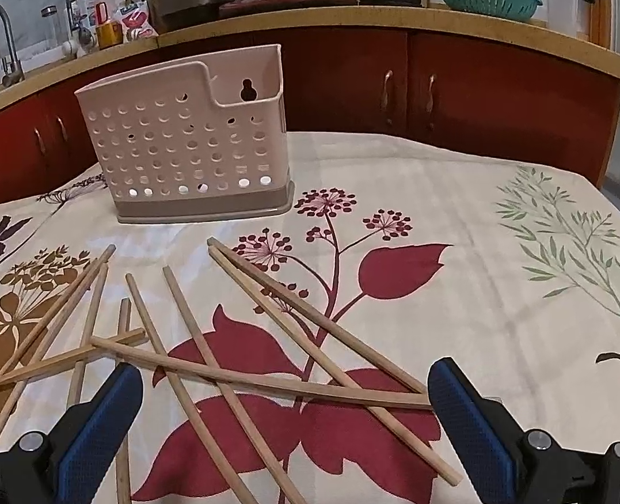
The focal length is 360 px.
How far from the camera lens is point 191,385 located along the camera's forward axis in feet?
0.600

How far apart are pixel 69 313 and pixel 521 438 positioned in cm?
29.1

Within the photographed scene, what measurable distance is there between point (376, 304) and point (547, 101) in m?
0.492

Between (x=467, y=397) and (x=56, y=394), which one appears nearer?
(x=467, y=397)

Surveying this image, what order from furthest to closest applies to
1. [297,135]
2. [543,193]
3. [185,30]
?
[185,30]
[297,135]
[543,193]

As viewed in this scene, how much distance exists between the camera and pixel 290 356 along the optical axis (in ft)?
0.650

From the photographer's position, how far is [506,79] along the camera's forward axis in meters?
0.461

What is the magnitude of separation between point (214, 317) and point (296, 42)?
614 millimetres

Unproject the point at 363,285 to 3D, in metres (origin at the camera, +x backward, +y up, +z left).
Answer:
(-0.241, -0.023, -0.037)

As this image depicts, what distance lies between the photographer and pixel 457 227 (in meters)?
0.289

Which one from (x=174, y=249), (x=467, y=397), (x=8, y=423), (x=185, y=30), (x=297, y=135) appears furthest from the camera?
(x=185, y=30)

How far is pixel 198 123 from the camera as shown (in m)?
0.262

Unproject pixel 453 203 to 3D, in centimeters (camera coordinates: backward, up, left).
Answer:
(-32.3, 4.8, -14.0)

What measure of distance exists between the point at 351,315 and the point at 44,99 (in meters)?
0.858

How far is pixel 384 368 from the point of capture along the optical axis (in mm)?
187

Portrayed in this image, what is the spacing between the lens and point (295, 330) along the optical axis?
0.213 meters

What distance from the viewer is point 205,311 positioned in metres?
0.230

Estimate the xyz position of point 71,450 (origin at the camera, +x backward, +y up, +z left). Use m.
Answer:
(-0.061, -0.048, 0.057)

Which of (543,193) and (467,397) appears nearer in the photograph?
(467,397)

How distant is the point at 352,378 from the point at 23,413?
0.215m

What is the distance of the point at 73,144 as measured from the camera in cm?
71.7

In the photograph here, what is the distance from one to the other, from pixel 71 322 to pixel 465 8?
3.145 ft

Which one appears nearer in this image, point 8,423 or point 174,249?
point 8,423
